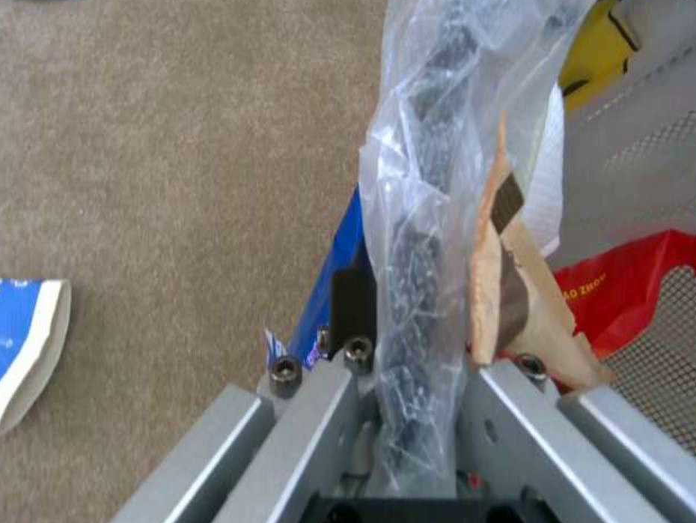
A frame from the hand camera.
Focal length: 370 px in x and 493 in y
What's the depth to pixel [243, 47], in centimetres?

51.7 cm.

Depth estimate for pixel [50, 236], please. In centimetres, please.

40.9 cm.

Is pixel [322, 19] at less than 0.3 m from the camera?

No.

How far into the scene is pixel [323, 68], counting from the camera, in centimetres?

51.7 cm.

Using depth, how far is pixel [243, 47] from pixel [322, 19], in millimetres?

121 mm.

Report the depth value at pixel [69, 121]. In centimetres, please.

45.5 cm.

